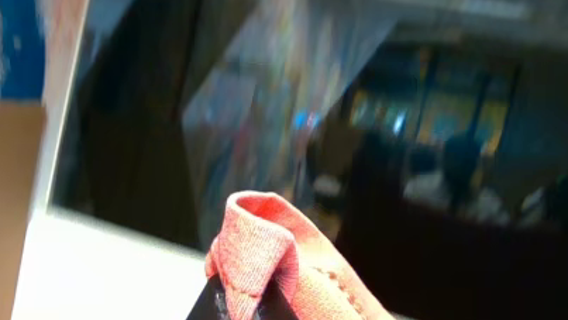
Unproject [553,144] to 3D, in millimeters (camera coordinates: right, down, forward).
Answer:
(357, -22, 641)

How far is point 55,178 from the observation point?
75.3 centimetres

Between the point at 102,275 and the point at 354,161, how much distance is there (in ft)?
1.434

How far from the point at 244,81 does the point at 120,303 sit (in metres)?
0.405

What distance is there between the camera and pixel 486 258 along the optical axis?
0.667m

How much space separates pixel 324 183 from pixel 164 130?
0.265m

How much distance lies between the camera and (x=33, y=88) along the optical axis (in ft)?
2.134

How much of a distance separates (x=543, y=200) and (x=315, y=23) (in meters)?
0.396

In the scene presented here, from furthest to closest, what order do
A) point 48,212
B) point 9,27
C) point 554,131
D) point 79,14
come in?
1. point 48,212
2. point 79,14
3. point 554,131
4. point 9,27

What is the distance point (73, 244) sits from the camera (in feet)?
2.379

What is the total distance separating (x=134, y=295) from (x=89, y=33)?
0.432 metres

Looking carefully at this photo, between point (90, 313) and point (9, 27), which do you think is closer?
point (9, 27)

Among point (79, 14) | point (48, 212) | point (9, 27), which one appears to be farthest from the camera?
point (48, 212)

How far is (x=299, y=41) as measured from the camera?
673 mm

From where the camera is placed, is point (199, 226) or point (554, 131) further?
point (199, 226)

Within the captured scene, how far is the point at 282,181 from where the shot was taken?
69.7cm

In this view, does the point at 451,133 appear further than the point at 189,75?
No

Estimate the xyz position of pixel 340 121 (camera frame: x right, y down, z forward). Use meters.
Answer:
(0.080, -0.056, 0.676)

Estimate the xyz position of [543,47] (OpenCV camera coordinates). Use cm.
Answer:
(34.3, -15.1, 63.0)

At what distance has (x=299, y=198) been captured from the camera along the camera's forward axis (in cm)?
69.5

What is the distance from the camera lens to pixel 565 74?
630 mm

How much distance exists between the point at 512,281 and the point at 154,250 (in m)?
0.527

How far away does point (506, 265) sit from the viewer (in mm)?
665
